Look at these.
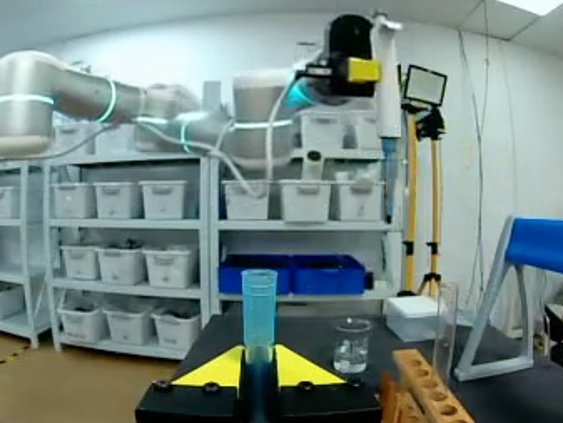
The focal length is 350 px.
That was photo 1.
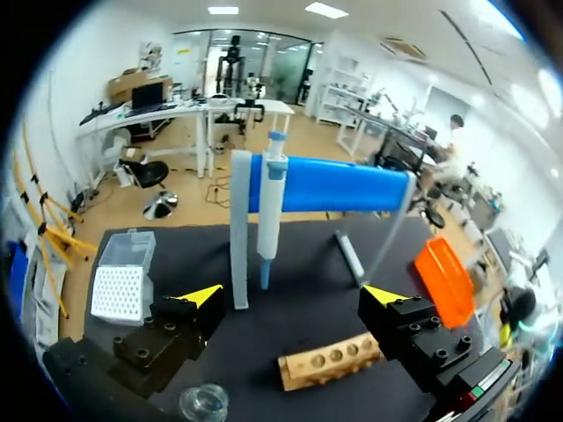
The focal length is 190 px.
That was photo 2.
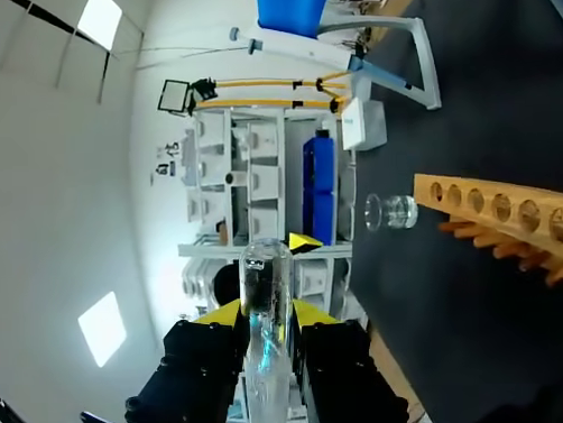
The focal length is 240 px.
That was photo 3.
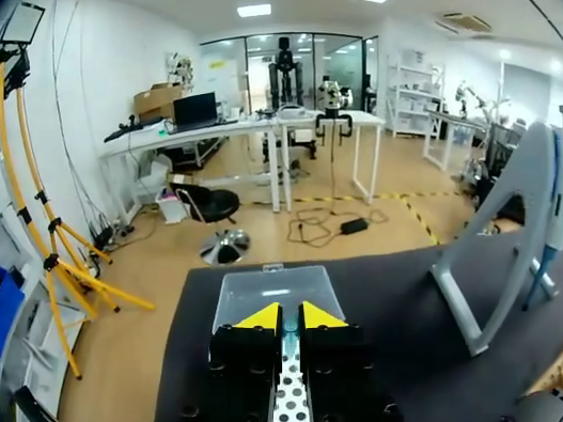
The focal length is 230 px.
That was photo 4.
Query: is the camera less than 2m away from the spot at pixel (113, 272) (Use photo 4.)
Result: yes
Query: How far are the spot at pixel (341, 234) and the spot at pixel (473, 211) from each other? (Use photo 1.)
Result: 1.1m
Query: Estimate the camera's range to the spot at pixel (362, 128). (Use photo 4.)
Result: 4.3m
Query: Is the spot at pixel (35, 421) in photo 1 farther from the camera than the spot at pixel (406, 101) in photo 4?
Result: no
